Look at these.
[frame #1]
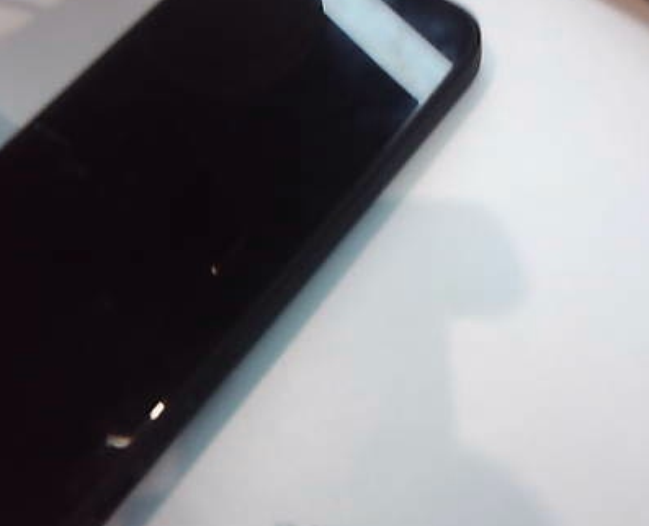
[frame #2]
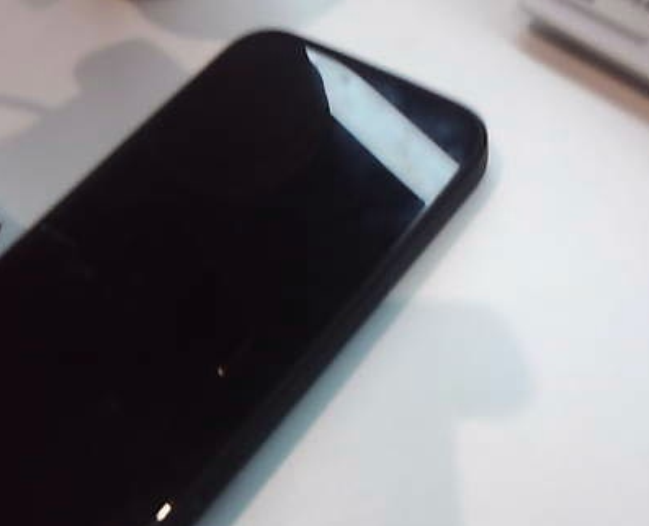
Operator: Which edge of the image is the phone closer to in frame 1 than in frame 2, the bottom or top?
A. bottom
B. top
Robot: B
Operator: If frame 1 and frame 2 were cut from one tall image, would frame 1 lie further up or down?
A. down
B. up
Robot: A
